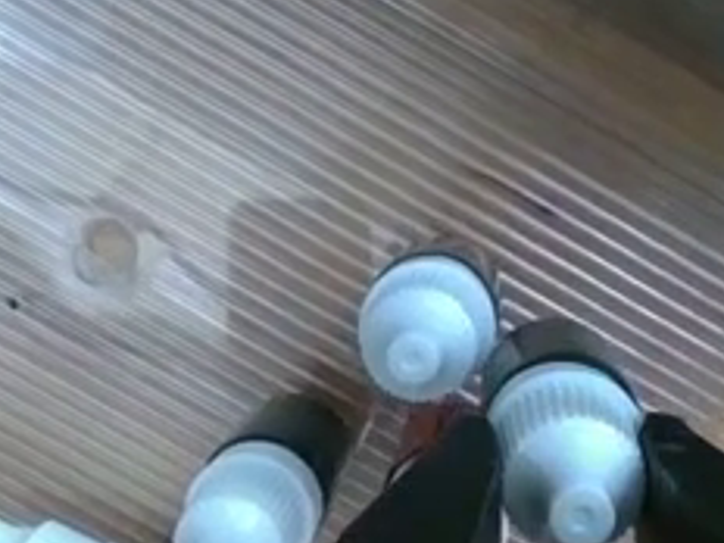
A gripper sweeps horizontally across the image from the left edge to the right edge. Which does it pass first, the white bottle cap at (432,301) or the small bottle at (257,497)? The small bottle
To carry something from the white bottle cap at (432,301) over to the small bottle at (257,497), which direction in the camera image does the arm travel, left or right? Left
If you crop this photo from the top edge downward, is the small bottle at (257,497) the last of the two to be cut away, compared with the white bottle cap at (432,301)? Yes
